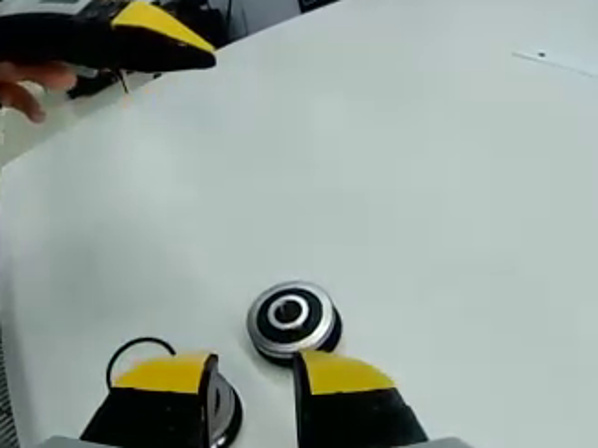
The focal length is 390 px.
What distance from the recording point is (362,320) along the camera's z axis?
0.620 ft

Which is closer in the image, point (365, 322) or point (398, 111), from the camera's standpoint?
point (365, 322)

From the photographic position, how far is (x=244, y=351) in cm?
18.8

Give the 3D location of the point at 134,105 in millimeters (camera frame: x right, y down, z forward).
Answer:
(-234, -168, 503)

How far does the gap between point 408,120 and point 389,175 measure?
8.0 cm

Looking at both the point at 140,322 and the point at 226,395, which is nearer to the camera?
the point at 226,395

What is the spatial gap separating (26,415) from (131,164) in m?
0.268

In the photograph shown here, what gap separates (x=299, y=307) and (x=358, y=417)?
0.105 m

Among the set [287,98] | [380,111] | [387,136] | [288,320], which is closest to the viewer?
[288,320]

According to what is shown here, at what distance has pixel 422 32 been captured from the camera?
1.592 feet

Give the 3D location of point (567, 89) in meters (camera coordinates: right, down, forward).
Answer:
(0.274, -0.119, 0.303)

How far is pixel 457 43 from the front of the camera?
0.431m

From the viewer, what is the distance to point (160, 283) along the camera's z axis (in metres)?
0.233

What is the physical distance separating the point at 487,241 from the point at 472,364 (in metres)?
0.077

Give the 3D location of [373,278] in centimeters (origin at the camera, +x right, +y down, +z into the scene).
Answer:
(4.0, 3.0, 20.7)

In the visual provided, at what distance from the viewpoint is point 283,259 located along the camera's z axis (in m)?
0.230

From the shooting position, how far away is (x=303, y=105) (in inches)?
14.93

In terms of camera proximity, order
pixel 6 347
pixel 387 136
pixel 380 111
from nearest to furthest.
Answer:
pixel 6 347
pixel 387 136
pixel 380 111

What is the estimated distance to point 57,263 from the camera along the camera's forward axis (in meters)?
0.266

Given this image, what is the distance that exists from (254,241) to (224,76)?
0.346 meters

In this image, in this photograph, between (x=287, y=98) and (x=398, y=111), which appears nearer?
(x=398, y=111)

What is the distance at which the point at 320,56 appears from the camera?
48.6 centimetres

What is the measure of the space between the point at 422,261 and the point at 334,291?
5.1 cm
